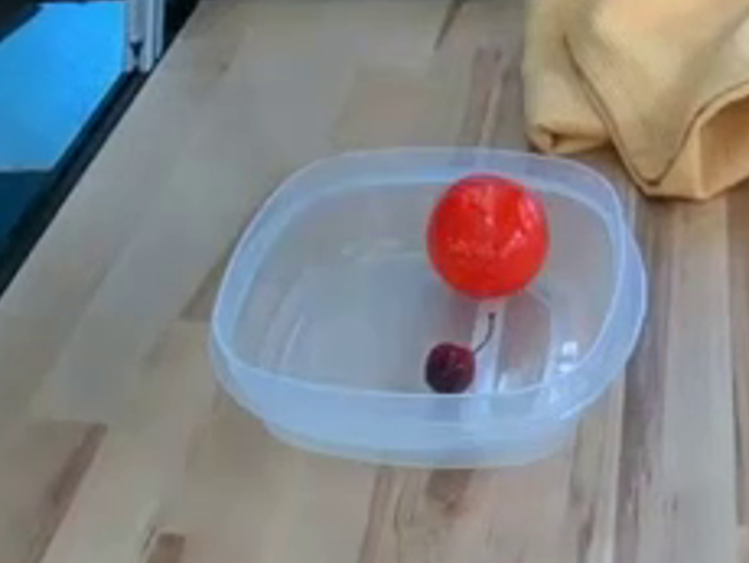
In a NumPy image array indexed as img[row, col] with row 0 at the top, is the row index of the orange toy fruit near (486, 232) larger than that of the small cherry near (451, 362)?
no

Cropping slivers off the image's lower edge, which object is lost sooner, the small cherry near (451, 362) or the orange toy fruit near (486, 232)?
the small cherry

